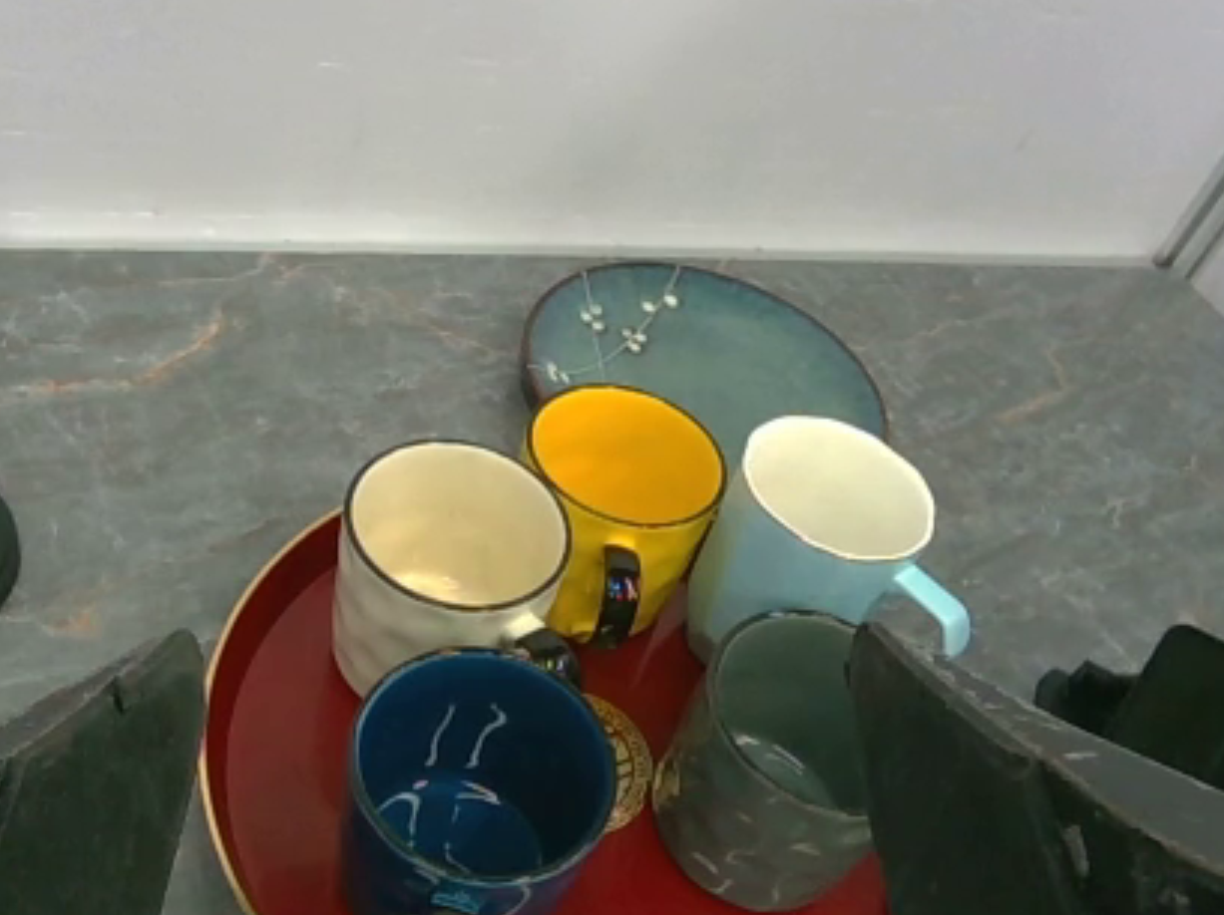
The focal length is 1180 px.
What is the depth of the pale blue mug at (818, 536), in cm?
47.4
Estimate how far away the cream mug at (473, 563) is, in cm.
44.7
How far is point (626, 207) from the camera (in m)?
0.788
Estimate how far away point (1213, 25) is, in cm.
81.7
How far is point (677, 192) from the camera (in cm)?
79.1
